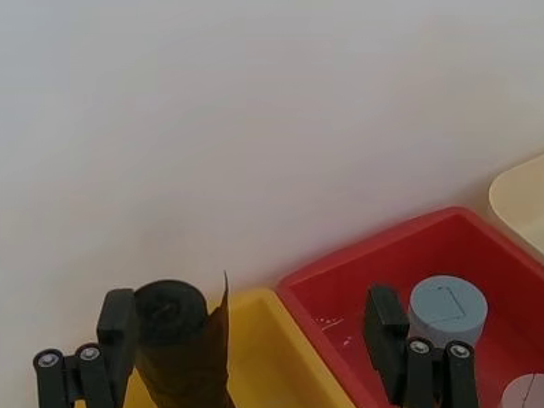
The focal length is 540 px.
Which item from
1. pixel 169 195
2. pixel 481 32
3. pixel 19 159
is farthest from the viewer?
pixel 481 32

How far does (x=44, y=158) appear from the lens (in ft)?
0.97

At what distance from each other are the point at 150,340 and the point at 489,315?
1.047ft

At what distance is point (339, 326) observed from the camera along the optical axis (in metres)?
0.45

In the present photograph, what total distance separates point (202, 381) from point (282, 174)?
0.17 meters

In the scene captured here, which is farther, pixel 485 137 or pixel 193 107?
pixel 485 137

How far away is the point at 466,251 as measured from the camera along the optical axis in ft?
1.54

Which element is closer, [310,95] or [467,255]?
[310,95]

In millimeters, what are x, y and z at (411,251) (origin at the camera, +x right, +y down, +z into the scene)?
(117, 40, 458)

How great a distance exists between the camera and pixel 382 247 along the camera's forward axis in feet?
1.45

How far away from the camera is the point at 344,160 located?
415 mm

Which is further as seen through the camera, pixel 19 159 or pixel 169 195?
pixel 169 195

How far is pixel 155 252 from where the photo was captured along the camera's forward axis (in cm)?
36.7

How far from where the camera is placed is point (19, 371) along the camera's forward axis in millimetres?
360

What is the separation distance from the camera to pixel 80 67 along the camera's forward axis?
284mm

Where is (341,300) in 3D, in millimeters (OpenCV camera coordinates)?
(58, 80, 445)

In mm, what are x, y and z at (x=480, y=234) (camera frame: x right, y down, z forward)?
(172, 26, 453)

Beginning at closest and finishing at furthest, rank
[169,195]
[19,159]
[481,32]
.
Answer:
1. [19,159]
2. [169,195]
3. [481,32]

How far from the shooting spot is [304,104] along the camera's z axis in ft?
1.22

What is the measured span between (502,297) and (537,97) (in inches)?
7.20

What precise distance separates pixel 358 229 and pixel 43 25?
29.2cm

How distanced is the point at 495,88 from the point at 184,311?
0.33m

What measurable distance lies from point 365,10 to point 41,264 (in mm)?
260
